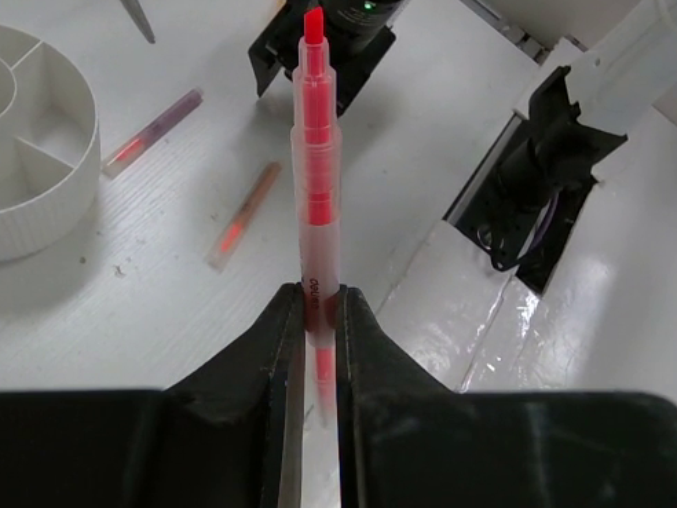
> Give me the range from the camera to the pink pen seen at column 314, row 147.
Maybe 105 millimeters.
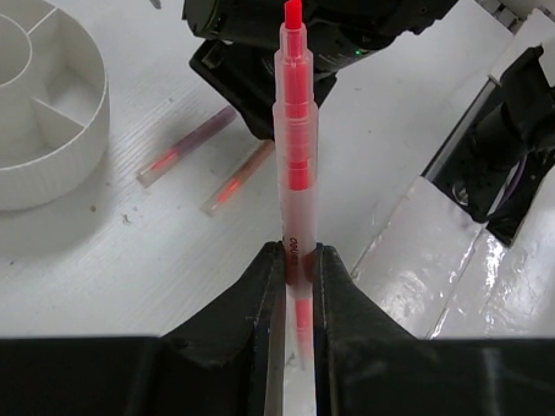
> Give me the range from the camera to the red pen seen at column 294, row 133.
Maybe 108 millimeters.
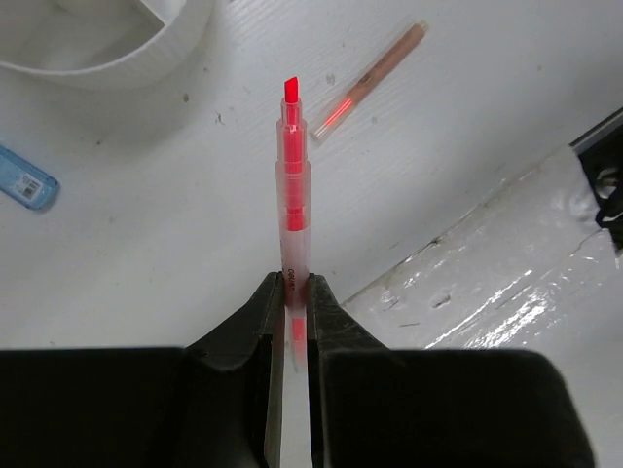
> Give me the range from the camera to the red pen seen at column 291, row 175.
Maybe 105 millimeters.
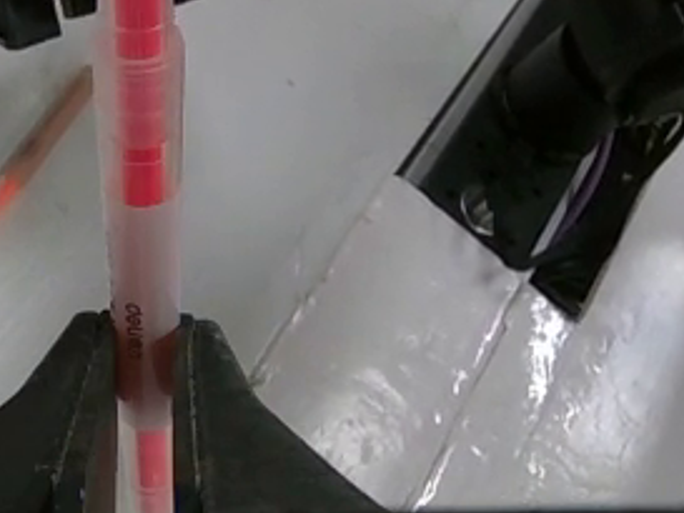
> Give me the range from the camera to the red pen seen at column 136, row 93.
Maybe 105 millimeters.
